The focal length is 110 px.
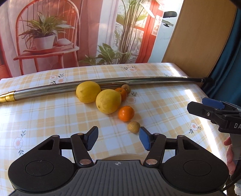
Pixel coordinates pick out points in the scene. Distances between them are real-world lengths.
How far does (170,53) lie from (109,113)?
0.56 meters

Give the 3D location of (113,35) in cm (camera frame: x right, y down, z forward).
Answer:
(-3.2, -39.9, 59.3)

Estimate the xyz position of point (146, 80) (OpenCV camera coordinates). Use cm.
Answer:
(9.4, -6.8, 36.2)

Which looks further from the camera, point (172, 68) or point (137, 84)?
point (172, 68)

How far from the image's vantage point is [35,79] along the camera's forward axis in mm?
316

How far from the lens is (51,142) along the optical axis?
8.0 centimetres

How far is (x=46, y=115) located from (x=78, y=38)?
1.694ft

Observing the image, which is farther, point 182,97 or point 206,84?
point 206,84

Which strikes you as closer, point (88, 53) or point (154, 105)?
point (154, 105)

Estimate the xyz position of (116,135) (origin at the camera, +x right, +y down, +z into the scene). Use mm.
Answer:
(-5, 75, 240)

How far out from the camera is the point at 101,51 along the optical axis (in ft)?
2.18

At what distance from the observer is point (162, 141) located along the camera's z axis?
86 mm

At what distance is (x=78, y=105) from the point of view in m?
0.28

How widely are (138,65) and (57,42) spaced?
48.3cm

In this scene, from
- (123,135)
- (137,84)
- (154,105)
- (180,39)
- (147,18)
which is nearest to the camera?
(123,135)

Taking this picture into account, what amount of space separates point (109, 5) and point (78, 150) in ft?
2.18

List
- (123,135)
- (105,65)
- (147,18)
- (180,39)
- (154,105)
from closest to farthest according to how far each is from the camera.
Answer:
(123,135)
(154,105)
(105,65)
(180,39)
(147,18)

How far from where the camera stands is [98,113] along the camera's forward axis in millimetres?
272

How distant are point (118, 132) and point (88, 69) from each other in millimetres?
262

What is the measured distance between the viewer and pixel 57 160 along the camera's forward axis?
0.182ft

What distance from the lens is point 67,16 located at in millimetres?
425

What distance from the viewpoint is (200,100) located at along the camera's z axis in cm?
38.5

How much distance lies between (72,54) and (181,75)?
2.082ft
